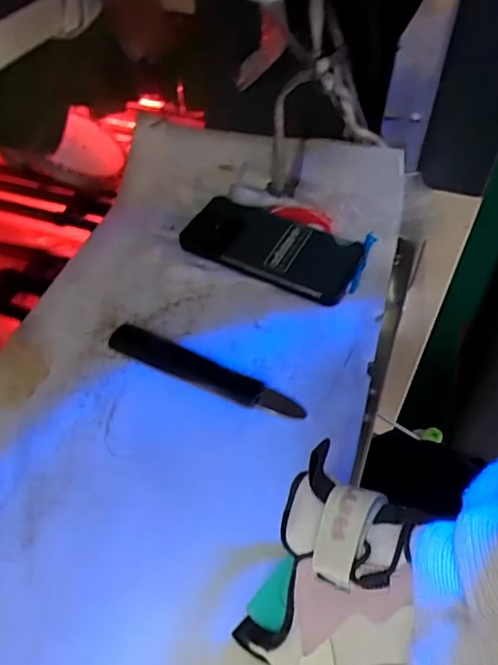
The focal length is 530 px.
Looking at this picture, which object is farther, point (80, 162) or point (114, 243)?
point (80, 162)

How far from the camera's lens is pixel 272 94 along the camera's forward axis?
583mm

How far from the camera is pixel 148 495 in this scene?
0.368 metres

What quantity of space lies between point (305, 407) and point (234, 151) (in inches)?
11.74

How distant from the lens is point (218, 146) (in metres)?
0.571

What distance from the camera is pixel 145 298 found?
19.04 inches

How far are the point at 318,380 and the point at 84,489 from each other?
0.193m

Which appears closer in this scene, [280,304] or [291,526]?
[291,526]

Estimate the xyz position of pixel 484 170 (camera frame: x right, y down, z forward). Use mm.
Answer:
(265, -182, 600)

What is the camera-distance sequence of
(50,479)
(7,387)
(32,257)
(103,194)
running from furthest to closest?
1. (103,194)
2. (32,257)
3. (7,387)
4. (50,479)

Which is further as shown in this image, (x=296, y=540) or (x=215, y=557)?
(x=215, y=557)

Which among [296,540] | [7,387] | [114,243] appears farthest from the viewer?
[114,243]

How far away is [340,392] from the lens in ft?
1.379

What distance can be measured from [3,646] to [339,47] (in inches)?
18.15

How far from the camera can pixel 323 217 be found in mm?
536

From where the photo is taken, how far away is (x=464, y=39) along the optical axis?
0.436 metres

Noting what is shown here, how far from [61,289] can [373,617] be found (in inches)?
14.72

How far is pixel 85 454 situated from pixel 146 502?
5.9cm

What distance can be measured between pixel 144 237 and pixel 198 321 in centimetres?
12.3

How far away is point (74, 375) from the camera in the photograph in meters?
0.428

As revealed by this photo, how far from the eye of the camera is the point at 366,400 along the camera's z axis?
0.415 meters

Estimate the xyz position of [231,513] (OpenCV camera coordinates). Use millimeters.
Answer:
(-12, 122, 358)

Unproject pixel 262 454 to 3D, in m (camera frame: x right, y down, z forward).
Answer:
(0.010, 0.088, 0.386)
